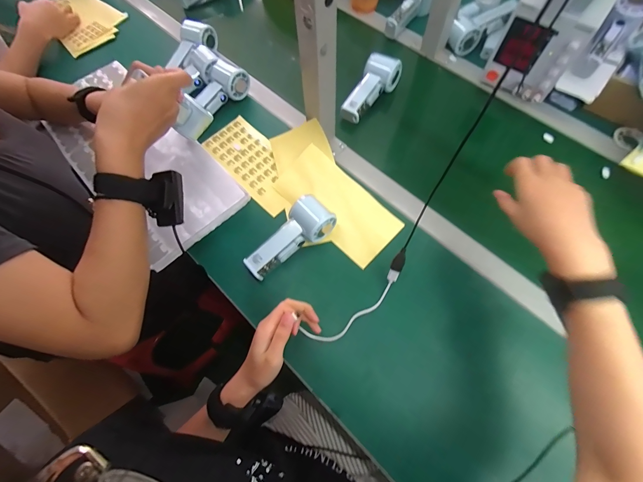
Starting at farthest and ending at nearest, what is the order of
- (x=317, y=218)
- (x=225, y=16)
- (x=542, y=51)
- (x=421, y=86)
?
(x=225, y=16)
(x=421, y=86)
(x=542, y=51)
(x=317, y=218)

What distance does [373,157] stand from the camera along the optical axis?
0.970 m

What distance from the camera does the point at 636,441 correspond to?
9.78 inches

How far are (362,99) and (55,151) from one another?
537 millimetres

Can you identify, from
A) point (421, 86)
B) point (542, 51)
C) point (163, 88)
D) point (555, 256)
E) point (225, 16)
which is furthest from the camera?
point (225, 16)

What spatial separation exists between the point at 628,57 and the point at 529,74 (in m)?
0.170

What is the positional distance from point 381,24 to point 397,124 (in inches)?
9.71

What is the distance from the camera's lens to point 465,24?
628mm

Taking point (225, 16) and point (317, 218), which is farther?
point (225, 16)

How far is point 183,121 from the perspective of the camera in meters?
0.518

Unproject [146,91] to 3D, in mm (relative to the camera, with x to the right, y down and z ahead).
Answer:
(-198, -170, 344)

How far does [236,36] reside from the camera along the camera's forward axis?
2.955 feet

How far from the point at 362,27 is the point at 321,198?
27.19 inches

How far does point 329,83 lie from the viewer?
18.07 inches

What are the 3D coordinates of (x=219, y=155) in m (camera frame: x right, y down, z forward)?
(-0.194, -0.162, 0.575)

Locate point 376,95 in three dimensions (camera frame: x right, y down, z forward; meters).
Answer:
(0.109, -0.290, 0.603)

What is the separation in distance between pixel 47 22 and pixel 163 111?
664mm

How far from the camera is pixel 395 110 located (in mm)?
840

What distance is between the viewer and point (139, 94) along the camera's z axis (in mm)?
340

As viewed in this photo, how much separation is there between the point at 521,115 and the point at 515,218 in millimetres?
404

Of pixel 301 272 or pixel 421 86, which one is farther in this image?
pixel 421 86

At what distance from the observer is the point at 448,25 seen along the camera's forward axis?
61.8 cm
